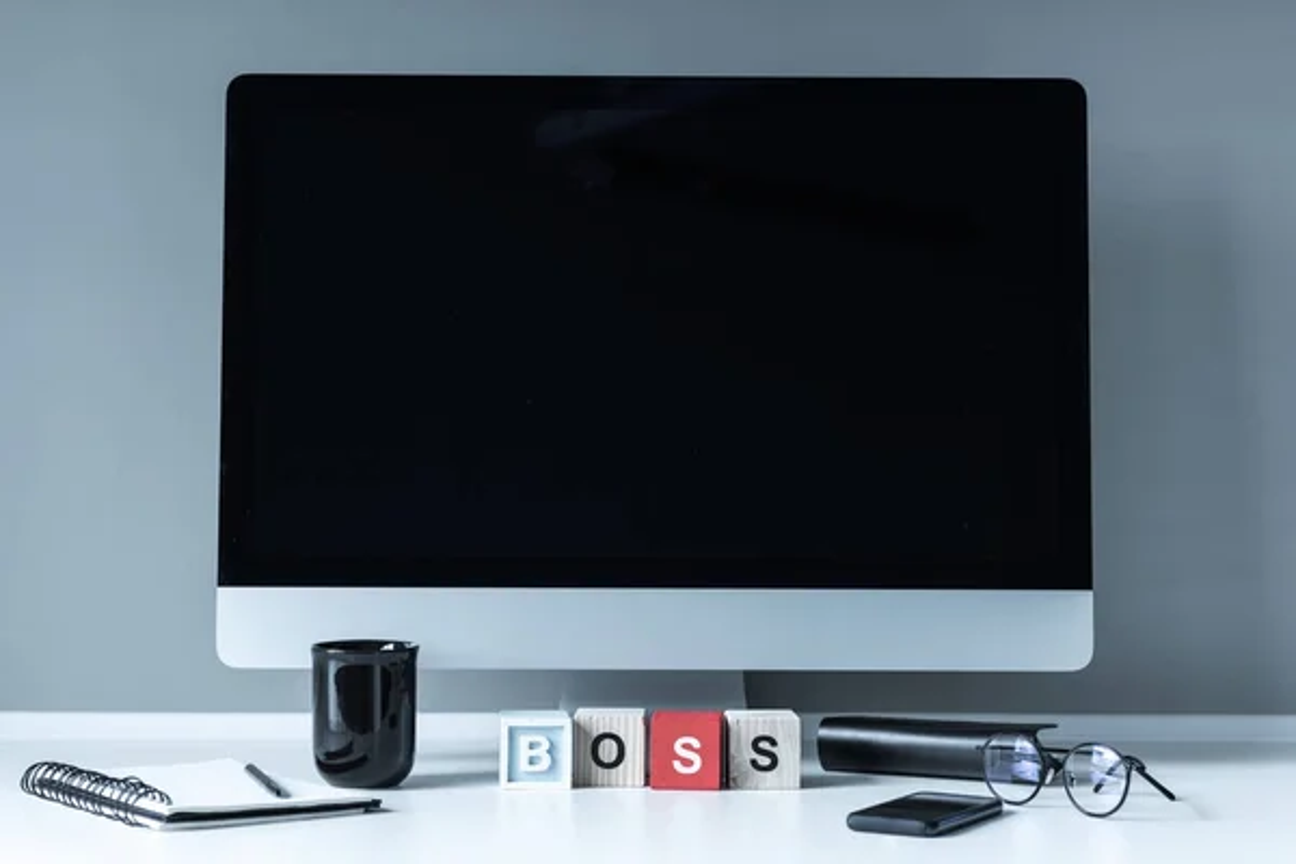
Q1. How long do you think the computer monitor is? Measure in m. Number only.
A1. 0.60

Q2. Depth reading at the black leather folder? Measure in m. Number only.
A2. 1.50

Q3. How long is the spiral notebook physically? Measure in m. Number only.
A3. 0.22

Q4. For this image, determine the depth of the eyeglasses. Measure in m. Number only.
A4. 1.42

